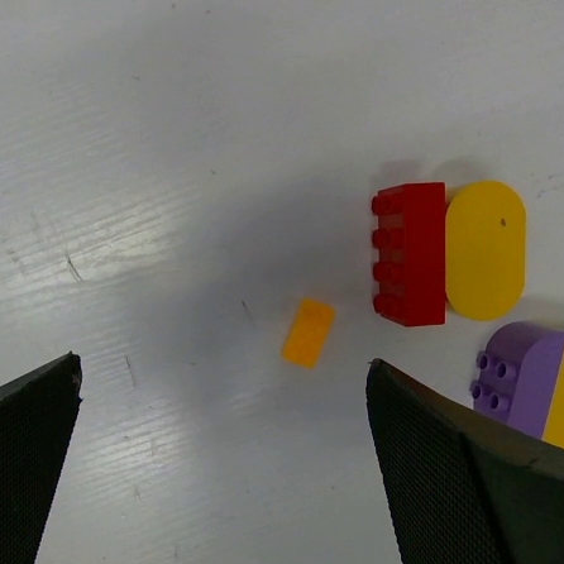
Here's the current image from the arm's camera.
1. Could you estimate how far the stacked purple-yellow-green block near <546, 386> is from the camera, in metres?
roughly 0.233 m
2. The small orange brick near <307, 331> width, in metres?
roughly 0.019 m
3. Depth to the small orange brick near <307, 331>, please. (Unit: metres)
roughly 0.244 m
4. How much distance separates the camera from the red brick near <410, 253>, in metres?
roughly 0.219 m
